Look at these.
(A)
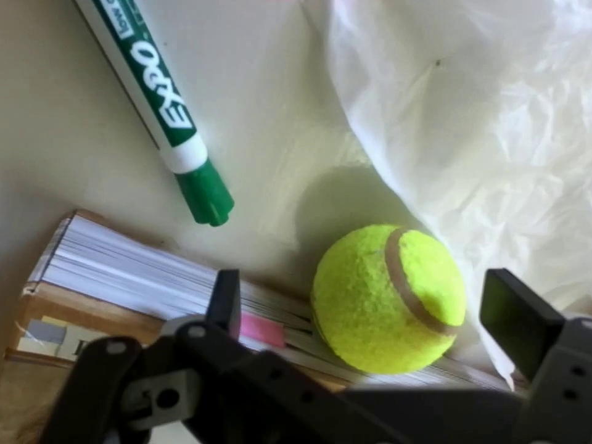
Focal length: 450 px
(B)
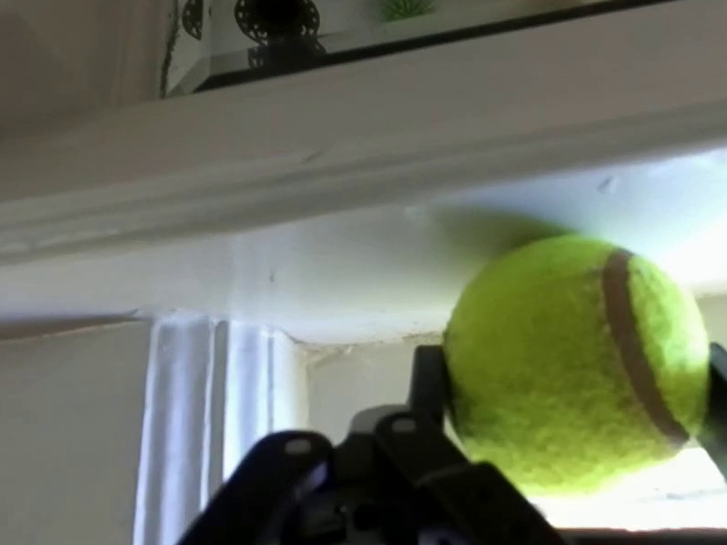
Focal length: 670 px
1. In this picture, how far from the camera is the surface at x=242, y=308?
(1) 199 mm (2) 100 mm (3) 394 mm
1
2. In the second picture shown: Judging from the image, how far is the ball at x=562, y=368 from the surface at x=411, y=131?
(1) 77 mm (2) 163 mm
1
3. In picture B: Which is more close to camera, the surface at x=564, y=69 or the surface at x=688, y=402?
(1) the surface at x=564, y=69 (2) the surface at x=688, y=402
2
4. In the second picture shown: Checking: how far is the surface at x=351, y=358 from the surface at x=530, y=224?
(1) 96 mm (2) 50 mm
1
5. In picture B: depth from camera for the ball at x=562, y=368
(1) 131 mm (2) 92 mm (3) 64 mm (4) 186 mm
1
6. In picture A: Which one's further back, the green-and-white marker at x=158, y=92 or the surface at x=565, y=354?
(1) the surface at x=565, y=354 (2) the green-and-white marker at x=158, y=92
2
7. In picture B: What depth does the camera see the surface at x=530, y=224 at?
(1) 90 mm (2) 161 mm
2
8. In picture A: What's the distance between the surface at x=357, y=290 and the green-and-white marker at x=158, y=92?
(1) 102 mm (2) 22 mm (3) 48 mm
1
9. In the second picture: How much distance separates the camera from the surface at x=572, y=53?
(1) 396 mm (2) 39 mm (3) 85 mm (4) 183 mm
4
